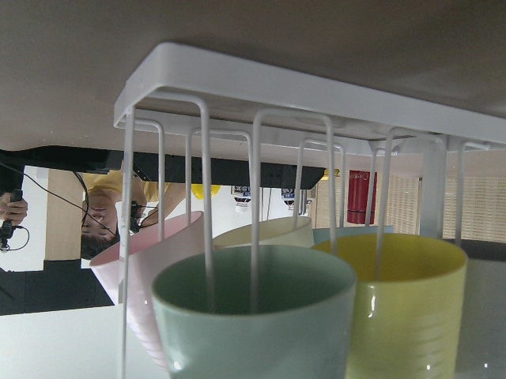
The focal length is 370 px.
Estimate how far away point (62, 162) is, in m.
0.578
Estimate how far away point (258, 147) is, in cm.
16.5
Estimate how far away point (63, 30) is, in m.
0.116
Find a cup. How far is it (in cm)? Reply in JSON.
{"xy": [296, 337], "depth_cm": 10.7}
